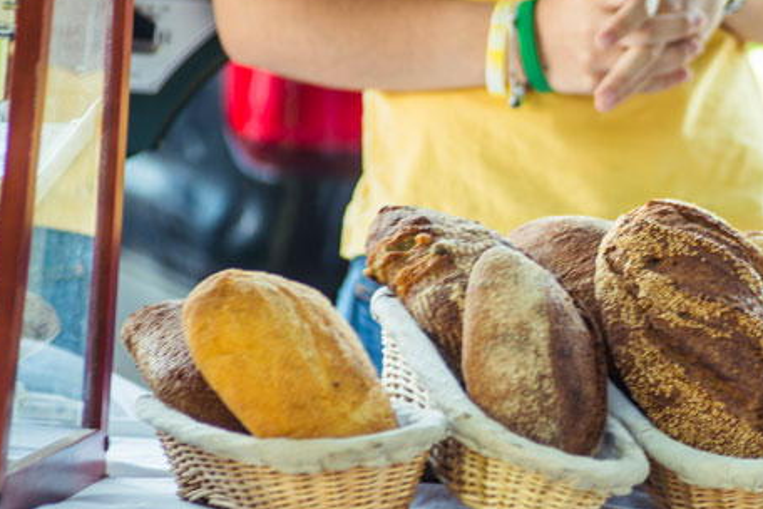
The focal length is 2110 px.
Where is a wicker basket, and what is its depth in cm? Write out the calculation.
Location: (300, 471)
Opposite edges: (166, 454), (417, 481)
Span in pixels = √((417 - 166)² + (481 - 454)²) = 252 px
Actual span ≈ 19.9 cm
Distance from the camera = focal length × actual span / span in pixels = 2110 × 19.9 / 252 = 166.6 cm
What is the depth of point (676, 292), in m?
1.75
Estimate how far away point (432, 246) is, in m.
1.80
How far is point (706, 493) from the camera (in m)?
1.73
